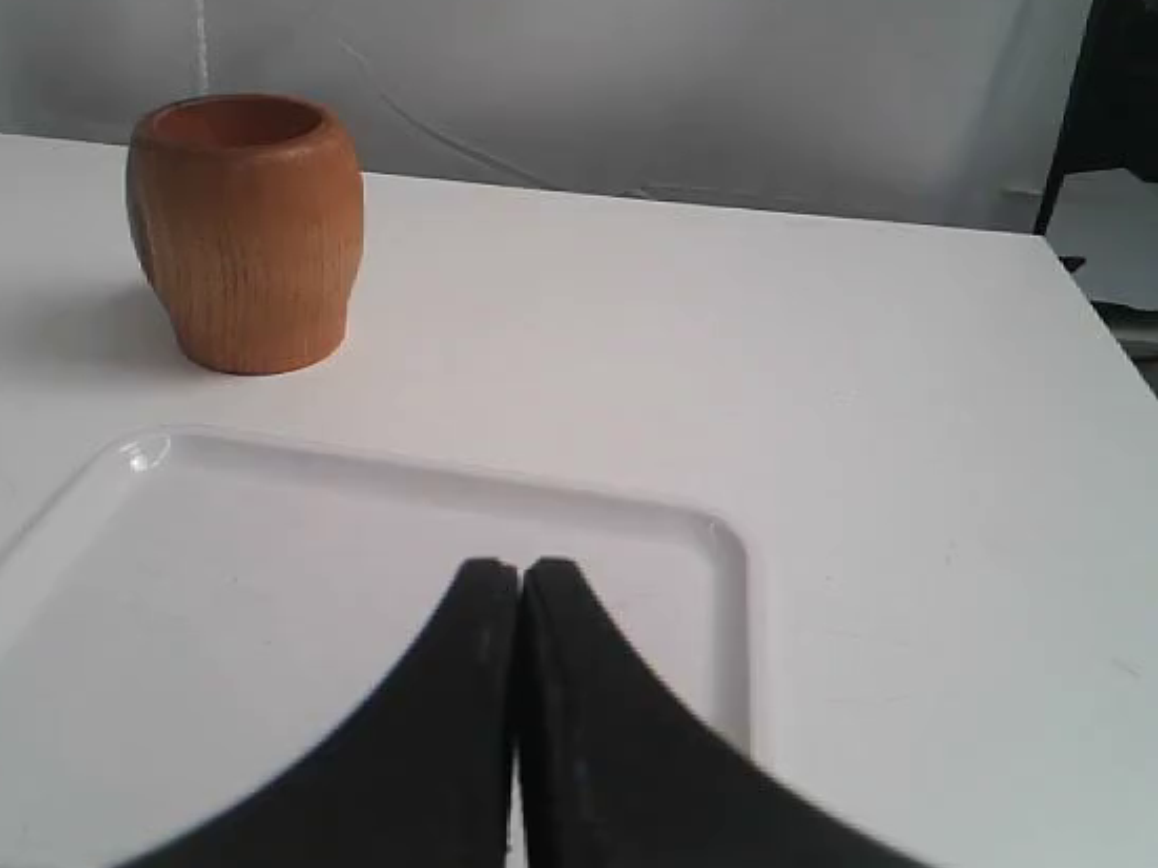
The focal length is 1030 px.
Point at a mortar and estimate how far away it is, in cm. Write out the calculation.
Pixel: (244, 236)
Opposite edges: (245, 95), (245, 375)
Size in the image = 375 − 95 = 280 px
Actual size ≈ 12.8 cm
Distance from the camera = focal length × actual size / size in the image = 1030 × 12.8 / 280 = 47.1 cm
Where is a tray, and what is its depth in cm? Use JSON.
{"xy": [68, 608], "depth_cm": 36.3}
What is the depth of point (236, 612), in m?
0.36
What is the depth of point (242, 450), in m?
0.44
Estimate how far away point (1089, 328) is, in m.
0.59
